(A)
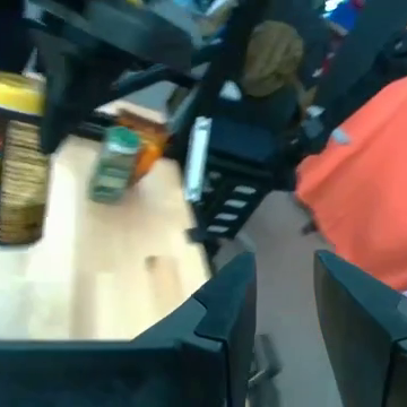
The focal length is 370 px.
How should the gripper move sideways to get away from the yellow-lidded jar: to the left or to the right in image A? right
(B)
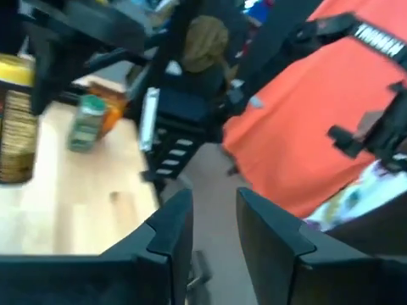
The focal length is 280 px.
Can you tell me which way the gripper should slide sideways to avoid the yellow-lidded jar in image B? right
